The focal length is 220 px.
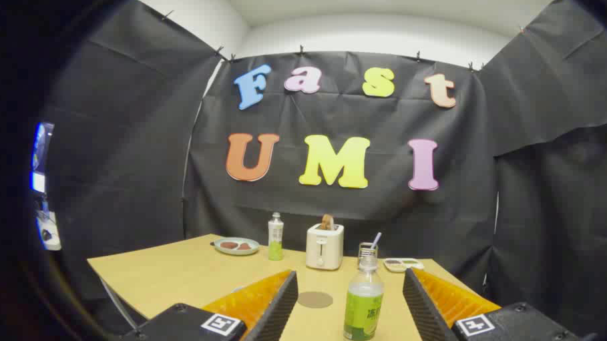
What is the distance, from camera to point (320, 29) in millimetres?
1348

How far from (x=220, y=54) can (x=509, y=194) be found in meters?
2.139

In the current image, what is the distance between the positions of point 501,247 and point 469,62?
1425mm

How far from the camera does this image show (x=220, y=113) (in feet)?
4.223

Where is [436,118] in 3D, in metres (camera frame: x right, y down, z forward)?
(0.708, -0.350, 0.989)

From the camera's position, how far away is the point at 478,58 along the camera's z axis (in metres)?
0.976

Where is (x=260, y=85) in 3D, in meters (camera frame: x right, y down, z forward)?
(-0.311, -0.632, 1.284)

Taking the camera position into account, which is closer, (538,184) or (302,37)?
(538,184)

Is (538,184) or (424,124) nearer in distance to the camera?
(538,184)

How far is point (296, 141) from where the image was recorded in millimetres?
1149

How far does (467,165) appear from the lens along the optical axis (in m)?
0.879

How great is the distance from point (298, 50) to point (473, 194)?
5.099 ft

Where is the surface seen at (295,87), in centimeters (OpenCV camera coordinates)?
(-7.3, -57.3, 122.2)

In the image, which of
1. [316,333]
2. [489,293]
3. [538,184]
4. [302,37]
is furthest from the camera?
[302,37]

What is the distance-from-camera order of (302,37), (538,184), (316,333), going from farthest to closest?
(302,37)
(538,184)
(316,333)

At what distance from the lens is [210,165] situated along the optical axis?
1.205 metres

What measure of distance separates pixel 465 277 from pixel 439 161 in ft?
2.448

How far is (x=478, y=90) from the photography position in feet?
3.009

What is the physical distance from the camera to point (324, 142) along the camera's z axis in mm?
1121

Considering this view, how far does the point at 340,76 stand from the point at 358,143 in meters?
0.518

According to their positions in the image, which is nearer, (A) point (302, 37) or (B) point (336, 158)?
(B) point (336, 158)

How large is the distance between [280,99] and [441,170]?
1.016 metres

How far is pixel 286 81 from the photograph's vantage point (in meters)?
1.248
